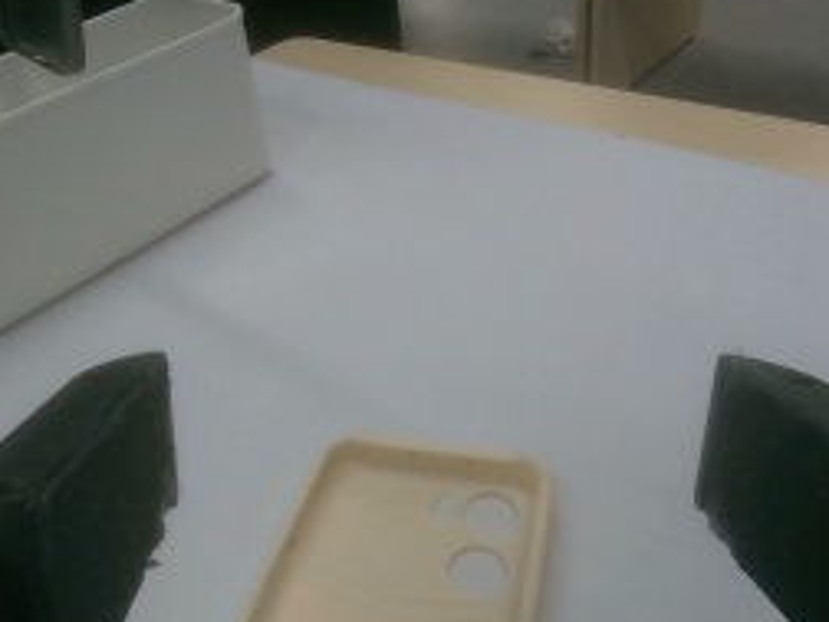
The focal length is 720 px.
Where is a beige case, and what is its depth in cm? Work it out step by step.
Location: (393, 613)
Opposite edges: (263, 588), (531, 615)
Span in pixels = sqrt((531 - 263)**2 + (615 - 588)**2) = 269 px
Actual span ~ 8.3 cm
Depth = focal length * actual span / span in pixels = 720 * 8.3 / 269 = 22.2 cm
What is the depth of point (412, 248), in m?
0.355
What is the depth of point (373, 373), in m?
0.294
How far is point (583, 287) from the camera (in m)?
0.312
